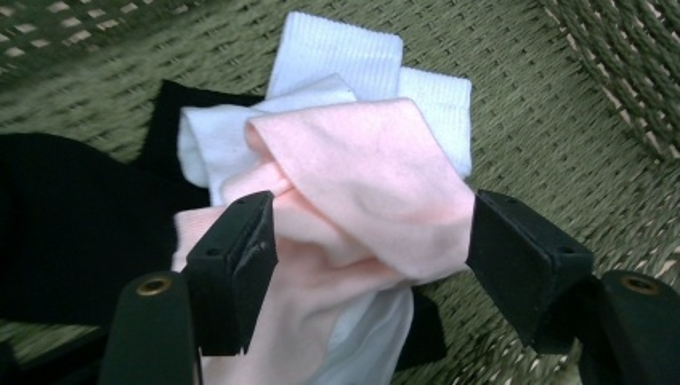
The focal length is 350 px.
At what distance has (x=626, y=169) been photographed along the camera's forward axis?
0.238 m

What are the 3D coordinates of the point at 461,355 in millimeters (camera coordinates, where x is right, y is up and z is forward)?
(65, -87, 186)

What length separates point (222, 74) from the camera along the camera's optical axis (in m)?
0.190

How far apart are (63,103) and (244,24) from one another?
0.331 ft

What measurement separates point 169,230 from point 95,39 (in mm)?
114

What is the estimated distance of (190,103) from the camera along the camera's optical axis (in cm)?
17.1

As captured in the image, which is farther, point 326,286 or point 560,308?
point 326,286

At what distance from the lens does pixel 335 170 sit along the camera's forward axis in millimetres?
122

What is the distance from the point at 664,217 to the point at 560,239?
17.6cm

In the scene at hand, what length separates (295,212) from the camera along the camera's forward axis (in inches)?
4.10

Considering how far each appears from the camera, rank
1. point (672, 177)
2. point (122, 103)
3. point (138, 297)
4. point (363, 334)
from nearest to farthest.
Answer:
point (138, 297), point (363, 334), point (122, 103), point (672, 177)

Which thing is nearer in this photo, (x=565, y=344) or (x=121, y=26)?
(x=565, y=344)

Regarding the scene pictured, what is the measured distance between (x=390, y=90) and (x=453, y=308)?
0.125 meters

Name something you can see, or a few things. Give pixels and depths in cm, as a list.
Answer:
- black sock [64,217]: 14.8 cm
- folded pink sock [361,178]: 12.3 cm

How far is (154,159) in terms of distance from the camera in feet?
0.546

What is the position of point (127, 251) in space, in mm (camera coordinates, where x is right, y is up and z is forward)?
(-92, -25, 150)

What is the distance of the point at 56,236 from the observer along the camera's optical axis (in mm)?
148

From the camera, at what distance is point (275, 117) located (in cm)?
13.3
